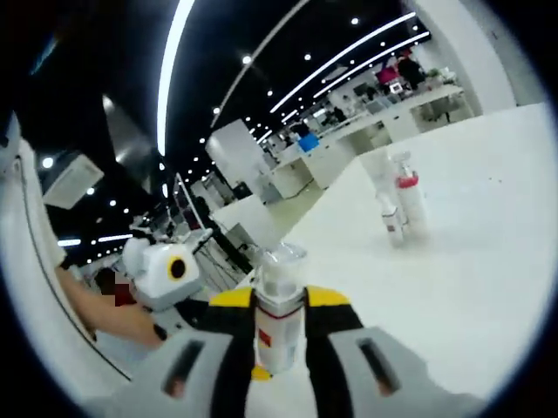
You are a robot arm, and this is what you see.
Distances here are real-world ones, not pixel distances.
Distance (the point at column 217, row 78, the point at column 323, row 230):
337cm
Distance (the point at column 424, row 240, the point at column 330, row 144):
252cm
Distance (the point at column 238, row 326, the point at column 394, row 108):
304cm
